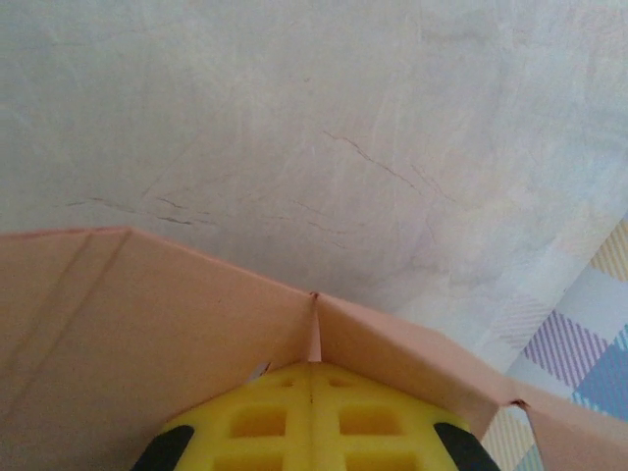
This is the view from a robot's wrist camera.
Given the spot at 160,109 and the spot at 535,164, the farther one from the lens is the spot at 535,164.
In camera coordinates, the box panels @ 148,325 has a depth of 6.1 centimetres.
The estimated depth of the spot at 507,45 from the camera is 16.5 centimetres.
The spot at 70,187 lies at roughly 8.7 centimetres from the camera.
